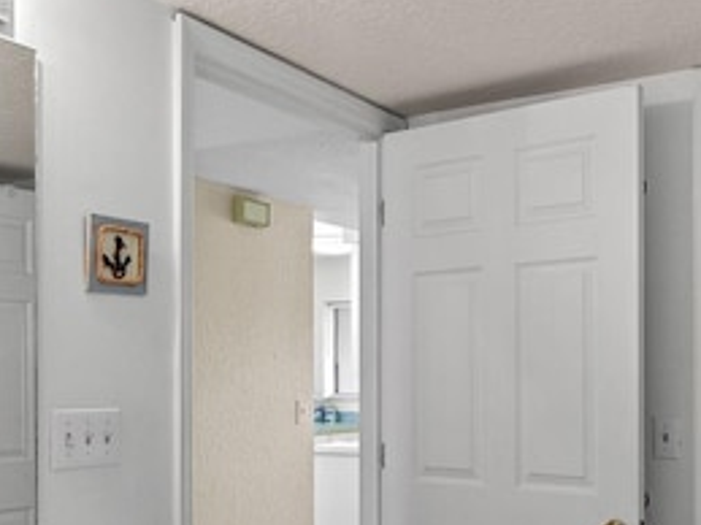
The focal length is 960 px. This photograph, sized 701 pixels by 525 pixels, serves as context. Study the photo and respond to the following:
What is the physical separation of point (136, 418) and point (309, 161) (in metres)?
2.05

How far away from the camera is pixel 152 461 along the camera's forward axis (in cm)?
210

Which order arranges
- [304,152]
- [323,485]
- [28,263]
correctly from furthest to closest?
[323,485] > [304,152] > [28,263]

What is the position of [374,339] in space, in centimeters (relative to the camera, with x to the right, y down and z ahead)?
(8, 24, 289)

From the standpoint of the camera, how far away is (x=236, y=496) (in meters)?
4.09

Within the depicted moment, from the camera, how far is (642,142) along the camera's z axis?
2456mm

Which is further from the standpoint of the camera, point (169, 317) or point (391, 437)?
point (391, 437)

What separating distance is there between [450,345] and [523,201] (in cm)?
45

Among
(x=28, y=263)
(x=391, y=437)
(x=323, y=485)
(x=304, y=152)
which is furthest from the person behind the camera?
(x=323, y=485)

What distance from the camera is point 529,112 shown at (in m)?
2.60

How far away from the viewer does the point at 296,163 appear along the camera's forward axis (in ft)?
13.1

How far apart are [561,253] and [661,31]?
0.59m

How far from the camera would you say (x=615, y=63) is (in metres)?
2.55

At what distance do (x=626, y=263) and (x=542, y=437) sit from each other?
51 cm

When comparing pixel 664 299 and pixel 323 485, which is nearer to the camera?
pixel 664 299

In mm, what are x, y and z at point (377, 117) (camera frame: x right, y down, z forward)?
(90, -430, 2985)

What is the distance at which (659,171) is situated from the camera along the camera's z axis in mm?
2583

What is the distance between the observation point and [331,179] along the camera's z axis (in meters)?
4.29

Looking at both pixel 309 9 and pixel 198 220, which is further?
pixel 198 220

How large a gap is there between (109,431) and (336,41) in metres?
1.10

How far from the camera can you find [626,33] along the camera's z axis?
7.67 ft

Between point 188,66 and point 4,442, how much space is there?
0.93 metres

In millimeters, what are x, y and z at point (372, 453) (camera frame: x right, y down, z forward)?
(68, 582, 2870)
